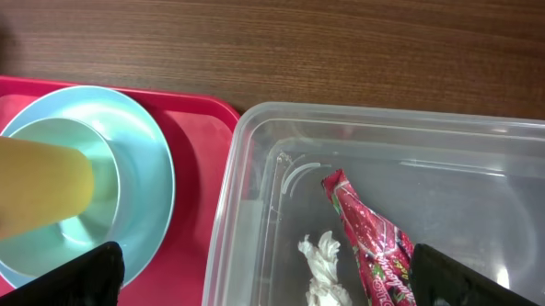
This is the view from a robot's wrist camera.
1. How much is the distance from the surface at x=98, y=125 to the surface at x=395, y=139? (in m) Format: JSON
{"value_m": 0.250}
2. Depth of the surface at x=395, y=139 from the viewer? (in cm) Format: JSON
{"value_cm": 17.6}
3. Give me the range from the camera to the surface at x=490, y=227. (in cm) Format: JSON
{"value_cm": 22.5}
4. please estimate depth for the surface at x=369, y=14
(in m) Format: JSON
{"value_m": 0.263}
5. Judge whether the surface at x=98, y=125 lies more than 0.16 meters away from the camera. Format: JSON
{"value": true}
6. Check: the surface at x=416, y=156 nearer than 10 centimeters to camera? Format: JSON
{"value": false}
